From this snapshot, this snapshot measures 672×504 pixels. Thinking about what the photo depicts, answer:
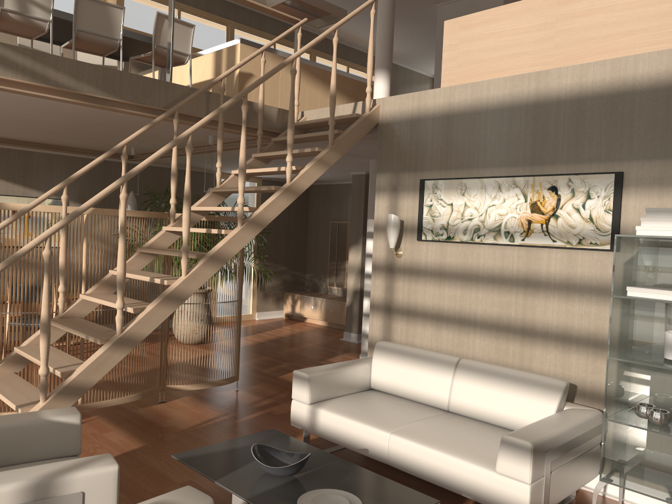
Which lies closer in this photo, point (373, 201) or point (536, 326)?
point (536, 326)

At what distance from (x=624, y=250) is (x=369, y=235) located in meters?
3.83

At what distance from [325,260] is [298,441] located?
6.87 m

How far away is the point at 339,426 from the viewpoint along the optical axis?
3.70 m

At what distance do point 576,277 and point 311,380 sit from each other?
1864 mm

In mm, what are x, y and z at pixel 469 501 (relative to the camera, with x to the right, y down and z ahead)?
(784, 1466, 3418)

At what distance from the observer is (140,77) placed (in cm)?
456

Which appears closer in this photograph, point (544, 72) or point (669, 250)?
point (669, 250)

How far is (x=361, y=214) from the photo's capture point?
8.16 m

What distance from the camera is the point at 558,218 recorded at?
3.83 metres

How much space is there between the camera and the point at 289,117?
430cm

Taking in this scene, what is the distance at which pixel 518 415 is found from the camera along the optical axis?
11.5 ft

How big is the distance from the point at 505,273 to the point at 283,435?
1.89 m

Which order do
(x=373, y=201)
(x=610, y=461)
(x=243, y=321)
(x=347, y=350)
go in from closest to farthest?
(x=610, y=461)
(x=373, y=201)
(x=347, y=350)
(x=243, y=321)

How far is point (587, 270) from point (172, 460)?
2.95m

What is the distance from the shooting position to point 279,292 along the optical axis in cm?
1019

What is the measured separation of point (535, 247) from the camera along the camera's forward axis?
13.0 ft

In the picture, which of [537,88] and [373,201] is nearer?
[537,88]

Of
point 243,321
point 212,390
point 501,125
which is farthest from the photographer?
point 243,321

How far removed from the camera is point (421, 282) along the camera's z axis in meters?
4.63

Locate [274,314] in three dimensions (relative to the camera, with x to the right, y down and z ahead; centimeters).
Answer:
(-107, 109, 1012)

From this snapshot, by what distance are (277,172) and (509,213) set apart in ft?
6.10

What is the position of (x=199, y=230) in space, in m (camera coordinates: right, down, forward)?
(-0.99, -0.15, 4.23)
